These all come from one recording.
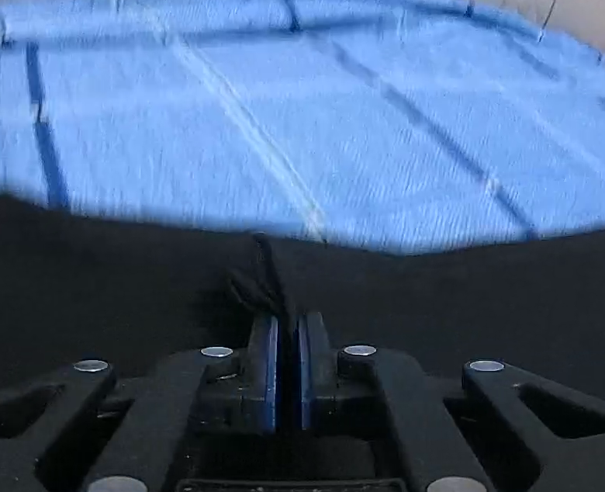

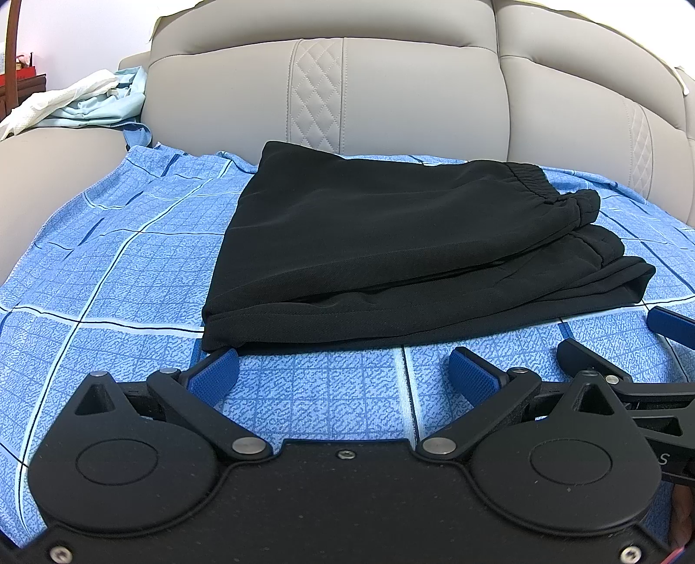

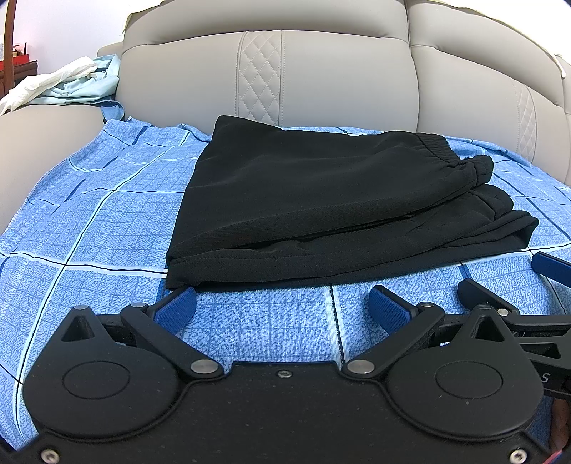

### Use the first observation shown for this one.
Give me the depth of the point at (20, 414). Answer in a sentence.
I'd say 80 millimetres.

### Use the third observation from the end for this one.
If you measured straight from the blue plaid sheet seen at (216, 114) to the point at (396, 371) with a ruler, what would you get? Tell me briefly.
Roughly 230 millimetres in a straight line.

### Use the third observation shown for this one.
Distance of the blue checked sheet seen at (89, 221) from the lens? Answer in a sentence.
The depth is 213 millimetres.

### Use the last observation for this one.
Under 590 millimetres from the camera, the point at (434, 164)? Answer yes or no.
yes

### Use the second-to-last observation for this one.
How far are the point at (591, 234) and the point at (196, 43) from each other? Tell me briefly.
About 682 millimetres.

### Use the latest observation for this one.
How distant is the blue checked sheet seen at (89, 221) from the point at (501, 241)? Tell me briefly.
Straight line: 386 millimetres.

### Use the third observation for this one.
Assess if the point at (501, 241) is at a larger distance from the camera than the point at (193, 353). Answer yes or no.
yes

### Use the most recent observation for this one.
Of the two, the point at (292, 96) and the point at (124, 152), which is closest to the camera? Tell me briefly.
the point at (124, 152)

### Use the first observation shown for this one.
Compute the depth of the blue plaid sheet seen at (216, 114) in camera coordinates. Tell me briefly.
About 299 millimetres.

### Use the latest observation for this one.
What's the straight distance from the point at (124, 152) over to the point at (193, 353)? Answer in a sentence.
They're about 445 millimetres apart.

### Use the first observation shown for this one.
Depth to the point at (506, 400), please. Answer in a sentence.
The point at (506, 400) sits about 84 millimetres away.

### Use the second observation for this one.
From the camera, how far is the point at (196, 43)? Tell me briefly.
Depth: 452 millimetres.

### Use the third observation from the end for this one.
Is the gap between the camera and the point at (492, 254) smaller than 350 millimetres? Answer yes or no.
yes

